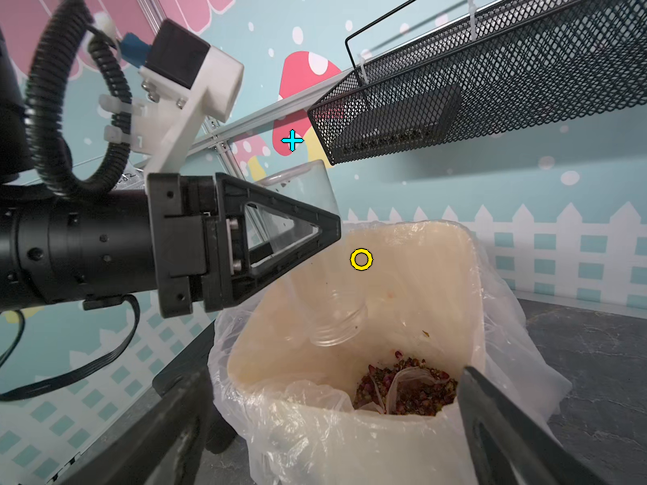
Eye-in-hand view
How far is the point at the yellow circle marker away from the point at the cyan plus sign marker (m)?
About 0.439 m.
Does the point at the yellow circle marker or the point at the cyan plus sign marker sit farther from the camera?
The point at the cyan plus sign marker, I'd say.
